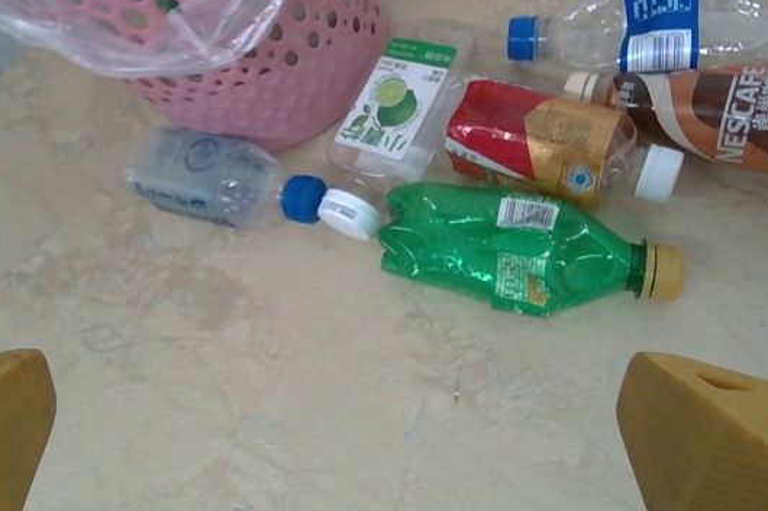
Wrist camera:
Left/right offset of the crushed green plastic bottle near (509, 251) with respect to the end effector, in centimetres? A rough figure will do. Answer: 10 centimeters right, roughly.
If the hand keeps moving straight where it points, how far until the fingertips are level with the crushed green plastic bottle near (509, 251), in centimetres? A rough figure will do. Answer: 20 centimeters along the approach axis.
